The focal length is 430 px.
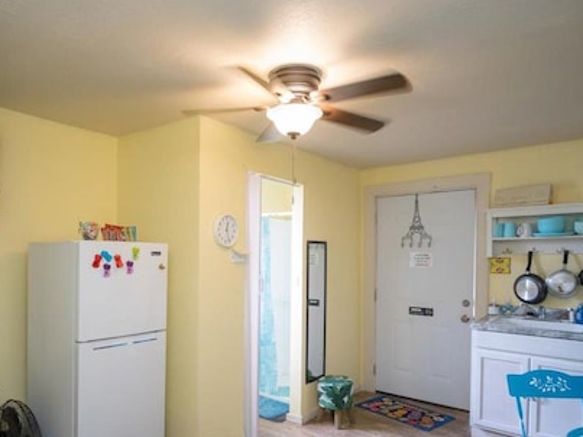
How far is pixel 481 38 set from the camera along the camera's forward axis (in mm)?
2086

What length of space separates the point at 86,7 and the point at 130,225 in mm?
1899

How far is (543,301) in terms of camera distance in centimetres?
395

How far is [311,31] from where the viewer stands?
191 centimetres

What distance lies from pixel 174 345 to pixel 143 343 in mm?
326

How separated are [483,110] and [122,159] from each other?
261cm

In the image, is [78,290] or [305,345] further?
[305,345]

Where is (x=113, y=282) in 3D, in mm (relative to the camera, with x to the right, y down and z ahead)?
(-1086, 392, 2460)

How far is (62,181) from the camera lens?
298cm

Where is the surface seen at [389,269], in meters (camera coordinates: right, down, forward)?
(1.01, 0.56, 4.76)

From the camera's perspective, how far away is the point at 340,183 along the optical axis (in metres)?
4.57

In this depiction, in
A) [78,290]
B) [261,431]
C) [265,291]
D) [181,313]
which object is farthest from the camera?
[265,291]

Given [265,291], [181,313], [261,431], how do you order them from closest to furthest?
1. [181,313]
2. [261,431]
3. [265,291]

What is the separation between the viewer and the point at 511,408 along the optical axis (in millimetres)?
3518

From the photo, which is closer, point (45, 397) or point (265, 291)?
point (45, 397)

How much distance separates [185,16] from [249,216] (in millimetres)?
1763

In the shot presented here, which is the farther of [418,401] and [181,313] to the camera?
[418,401]

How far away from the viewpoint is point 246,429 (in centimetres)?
320

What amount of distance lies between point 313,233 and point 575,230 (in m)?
2.01

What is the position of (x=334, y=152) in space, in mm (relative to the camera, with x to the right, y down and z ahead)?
(367, -588, 4097)

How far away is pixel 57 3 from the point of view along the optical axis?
1583mm

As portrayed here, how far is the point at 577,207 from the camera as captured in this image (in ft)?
12.3

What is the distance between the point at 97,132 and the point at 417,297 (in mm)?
3429
